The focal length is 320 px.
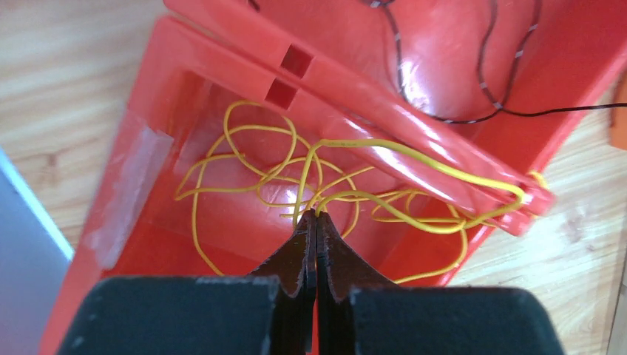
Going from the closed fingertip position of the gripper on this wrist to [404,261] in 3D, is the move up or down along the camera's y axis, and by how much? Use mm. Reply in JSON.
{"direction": "down", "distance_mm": 32}

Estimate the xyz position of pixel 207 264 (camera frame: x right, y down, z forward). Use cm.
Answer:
(-6.2, 4.7, 17.7)

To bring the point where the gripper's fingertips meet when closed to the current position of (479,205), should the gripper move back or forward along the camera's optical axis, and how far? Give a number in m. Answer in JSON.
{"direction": "back", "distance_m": 0.036}

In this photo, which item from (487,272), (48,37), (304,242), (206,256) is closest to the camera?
(304,242)

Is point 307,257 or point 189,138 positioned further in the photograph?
point 189,138

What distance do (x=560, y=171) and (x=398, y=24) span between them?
152mm

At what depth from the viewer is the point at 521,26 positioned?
0.165 m

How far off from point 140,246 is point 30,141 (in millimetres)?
72

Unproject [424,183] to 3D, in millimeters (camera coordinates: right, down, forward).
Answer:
(35, 1, 107)

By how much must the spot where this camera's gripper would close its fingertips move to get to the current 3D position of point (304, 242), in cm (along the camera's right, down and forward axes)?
(-0.3, 0.3, -4.7)

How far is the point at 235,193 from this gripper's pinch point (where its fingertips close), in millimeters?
54

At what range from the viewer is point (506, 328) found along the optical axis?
31mm

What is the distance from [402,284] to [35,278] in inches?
8.41

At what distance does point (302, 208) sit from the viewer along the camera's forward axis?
0.608 feet

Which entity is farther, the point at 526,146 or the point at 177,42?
the point at 526,146

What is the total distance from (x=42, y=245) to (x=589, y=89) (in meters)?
0.286

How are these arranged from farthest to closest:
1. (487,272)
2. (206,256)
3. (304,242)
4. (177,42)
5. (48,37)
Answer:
(487,272) > (206,256) > (48,37) > (304,242) > (177,42)

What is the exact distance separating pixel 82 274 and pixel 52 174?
9.7 cm

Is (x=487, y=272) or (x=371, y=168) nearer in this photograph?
(x=371, y=168)

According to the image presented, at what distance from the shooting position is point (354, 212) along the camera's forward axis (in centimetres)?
19.3

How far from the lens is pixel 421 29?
0.159 metres

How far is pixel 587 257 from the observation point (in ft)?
0.825

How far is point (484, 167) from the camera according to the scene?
105 millimetres

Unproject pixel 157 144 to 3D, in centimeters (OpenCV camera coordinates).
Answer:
(-4.3, -1.0, 8.5)

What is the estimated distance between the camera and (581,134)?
20.3 cm

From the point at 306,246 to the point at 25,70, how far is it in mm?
151

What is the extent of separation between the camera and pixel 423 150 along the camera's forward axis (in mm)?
99
